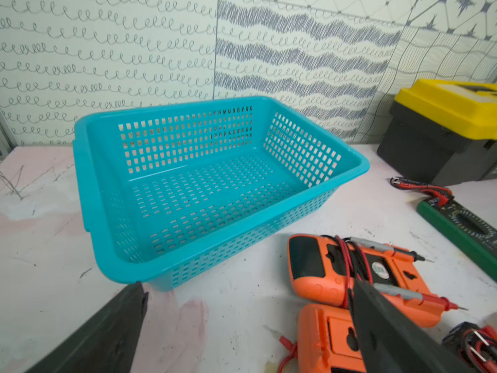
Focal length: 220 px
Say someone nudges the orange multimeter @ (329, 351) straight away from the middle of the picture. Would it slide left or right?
Right
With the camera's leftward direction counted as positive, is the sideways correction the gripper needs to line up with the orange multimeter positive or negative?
Negative
